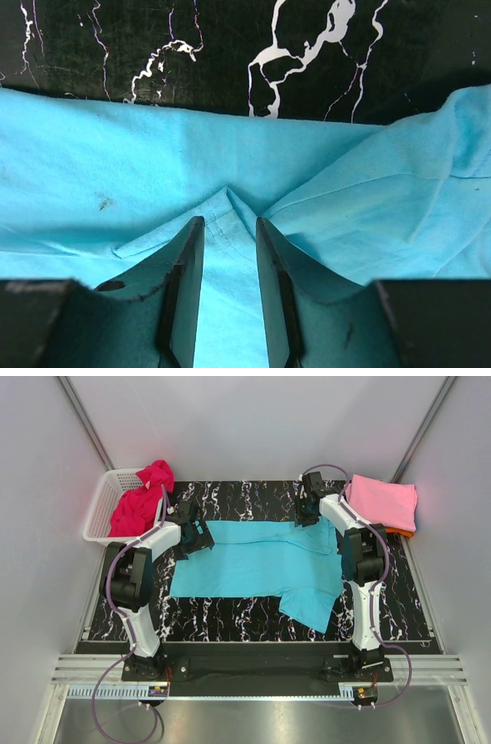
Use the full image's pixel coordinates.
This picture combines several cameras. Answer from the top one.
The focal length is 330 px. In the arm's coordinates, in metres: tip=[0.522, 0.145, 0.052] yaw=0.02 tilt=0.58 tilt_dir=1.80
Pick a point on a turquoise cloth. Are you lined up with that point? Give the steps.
Turquoise cloth: pixel (63, 162)
Where the gripper would land: (237, 200)
Error right in the image ≈ -0.102 m
Error up in the image ≈ 0.019 m
Image right, in the arm's axes = (cos(yaw), sin(yaw)) = (cos(0.02), sin(0.02)) = (1.000, 0.020)
Image up, in the arm's axes = (-sin(yaw), cos(yaw)) = (-0.020, 1.000)
Move = error right × image right + error up × image up = -0.102 × (1.000, 0.020) + 0.019 × (-0.020, 1.000) = (-0.102, 0.017) m
Goal = tip + move = (0.522, 0.145) + (-0.102, 0.017) = (0.420, 0.162) m
Distance to move = √((-0.102)² + 0.017²) = 0.103 m
Lined up (within 0.02 m)? 0.103 ≥ 0.02, so no
